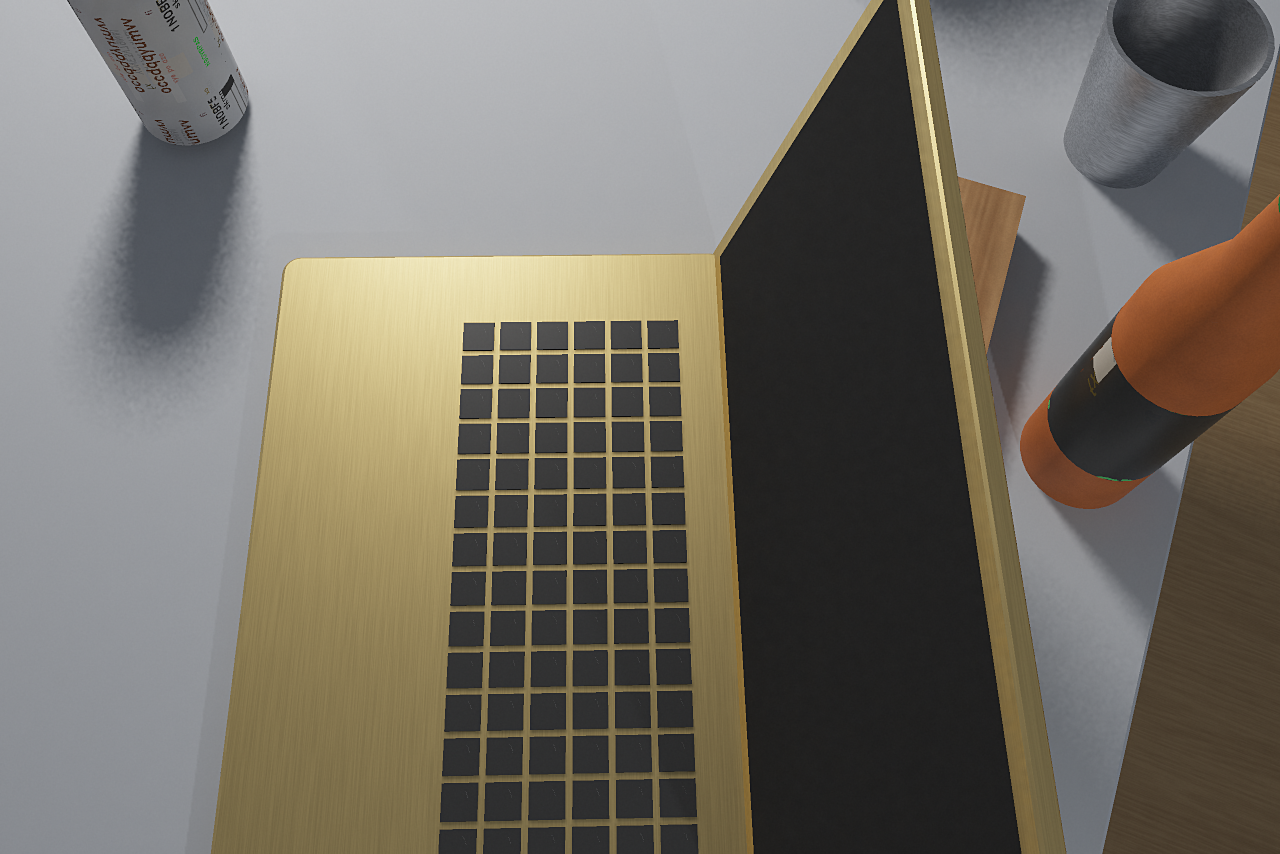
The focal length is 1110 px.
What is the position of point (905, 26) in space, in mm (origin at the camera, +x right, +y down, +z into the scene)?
(96, -144, 398)

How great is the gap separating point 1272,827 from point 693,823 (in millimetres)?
979

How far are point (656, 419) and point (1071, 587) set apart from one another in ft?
0.712

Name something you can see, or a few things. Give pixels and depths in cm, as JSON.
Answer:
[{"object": "laptop", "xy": [652, 532], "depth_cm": 53.0}]

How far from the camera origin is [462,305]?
578 mm

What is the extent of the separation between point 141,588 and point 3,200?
9.77 inches

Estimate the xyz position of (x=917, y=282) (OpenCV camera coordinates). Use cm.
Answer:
(9.3, -4.9, 37.2)

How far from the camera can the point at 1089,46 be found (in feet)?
2.189

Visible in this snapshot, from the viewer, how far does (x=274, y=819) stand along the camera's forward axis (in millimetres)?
477

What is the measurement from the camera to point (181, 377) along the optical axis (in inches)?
22.53

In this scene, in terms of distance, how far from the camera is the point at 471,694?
499 millimetres

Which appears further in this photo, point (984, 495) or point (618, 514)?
point (618, 514)

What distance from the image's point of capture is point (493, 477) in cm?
54.0

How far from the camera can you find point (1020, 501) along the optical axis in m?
0.552

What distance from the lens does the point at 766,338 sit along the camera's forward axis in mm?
504

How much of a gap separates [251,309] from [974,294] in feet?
1.292

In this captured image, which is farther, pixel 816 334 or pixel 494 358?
pixel 494 358
